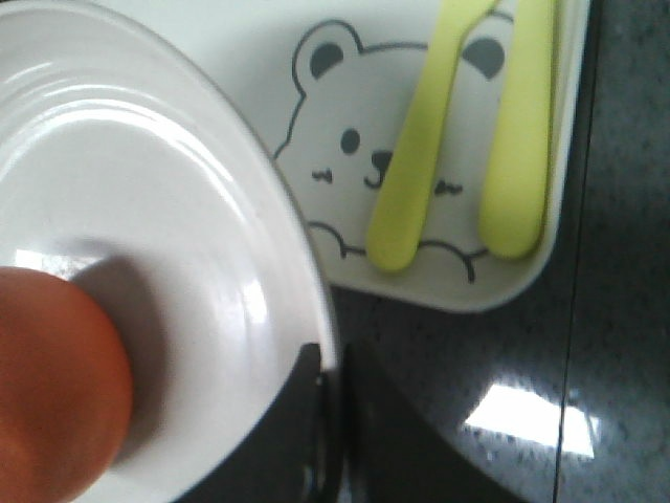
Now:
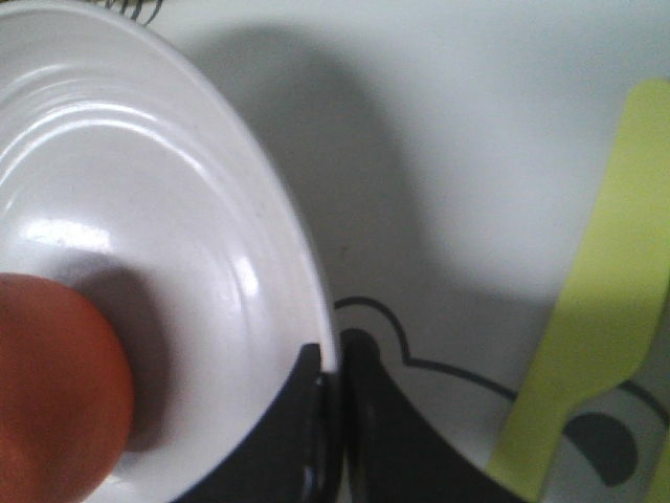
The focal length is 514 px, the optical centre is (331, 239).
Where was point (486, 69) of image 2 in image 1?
out of view
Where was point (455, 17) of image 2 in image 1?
out of view
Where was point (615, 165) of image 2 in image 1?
out of view
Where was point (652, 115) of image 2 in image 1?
out of view
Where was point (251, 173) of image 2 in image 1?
moved
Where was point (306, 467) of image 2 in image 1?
on the gripper
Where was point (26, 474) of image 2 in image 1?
moved
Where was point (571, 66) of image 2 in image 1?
out of view
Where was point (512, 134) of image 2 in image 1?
out of view
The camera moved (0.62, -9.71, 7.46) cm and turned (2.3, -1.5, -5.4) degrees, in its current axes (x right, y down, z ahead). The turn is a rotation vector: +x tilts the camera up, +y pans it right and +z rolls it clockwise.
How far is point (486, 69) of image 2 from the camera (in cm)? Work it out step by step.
Match in image 1: out of view, so can't triangulate
Estimated depth ≈ 15.1 cm
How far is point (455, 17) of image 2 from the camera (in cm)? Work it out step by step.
Match in image 1: out of view, so can't triangulate
Estimated depth ≈ 15.7 cm
